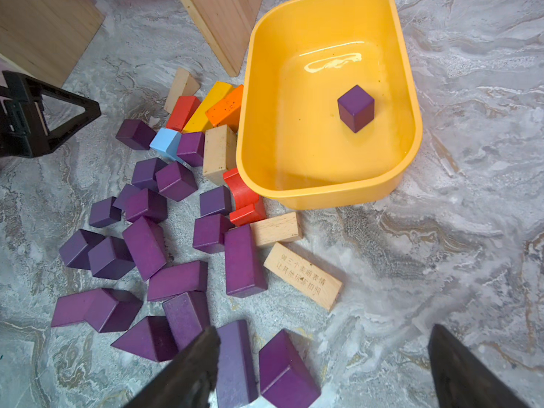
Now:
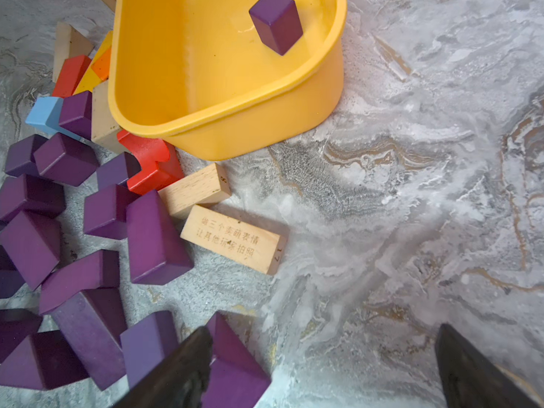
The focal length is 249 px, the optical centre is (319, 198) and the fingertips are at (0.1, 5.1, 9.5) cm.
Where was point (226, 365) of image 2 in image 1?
[293, 374]
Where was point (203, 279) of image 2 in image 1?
[274, 301]
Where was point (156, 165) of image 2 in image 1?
[253, 206]
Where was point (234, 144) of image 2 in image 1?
[313, 202]
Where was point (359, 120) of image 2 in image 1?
[412, 201]
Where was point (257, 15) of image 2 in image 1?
[344, 105]
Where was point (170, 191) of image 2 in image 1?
[258, 227]
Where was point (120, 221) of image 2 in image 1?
[220, 244]
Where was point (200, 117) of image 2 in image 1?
[306, 193]
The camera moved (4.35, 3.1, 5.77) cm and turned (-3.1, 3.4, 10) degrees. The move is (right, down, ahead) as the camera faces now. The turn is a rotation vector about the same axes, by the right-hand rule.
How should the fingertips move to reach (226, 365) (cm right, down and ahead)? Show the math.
Same point in image 1: (293, 374)
Lens distortion: small
Without the rotation = (293, 374) rotated by (3.1, -3.4, -10) degrees = (308, 358)
Disparity in x = 308 - 226 = 82 px
Pixels from centre = 308 - 319 = -11 px
Depth = (focal length * move right - pixels from centre * move ahead) / disparity = (249 * 4.35 - (-11) * 5.77) / 82 = (1083.15 - (-63.47)) / 82 = 1146.62 / 82 = 14.0 cm
Right of the camera: about -5.2 cm
Down from the camera: about 8.8 cm
From the fingertips = (right, down, depth) - fingertips = (-5.2, 8.8, 14.0) - (0.1, 5.1, 9.5) = (-5.3, 3.7, 4.5) cm
If I closed now, would that point be between the fingertips? no
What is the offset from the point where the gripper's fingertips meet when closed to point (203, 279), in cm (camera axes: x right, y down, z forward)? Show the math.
Same point in image 1: (274, 301)
Lens distortion: small
Without the rotation = (274, 301) rotated by (3.1, -3.4, -10) degrees = (277, 294)
Disparity in x = 277 - 203 = 74 px
Pixels from centre = 277 - 319 = -42 px
Depth = (focal length * move right - pixels from centre * move ahead) / disparity = (249 * 4.35 - (-42) * 5.77) / 74 = (1083.15 - (-242.34)) / 74 = 1325.49 / 74 = 17.9 cm
Right of the camera: about -8.3 cm
Down from the camera: about 5.4 cm
From the fingertips = (right, down, depth) - fingertips = (-8.3, 5.4, 17.9) - (0.1, 5.1, 9.5) = (-8.4, 0.3, 8.4) cm
If I closed now, would that point be between the fingertips? no
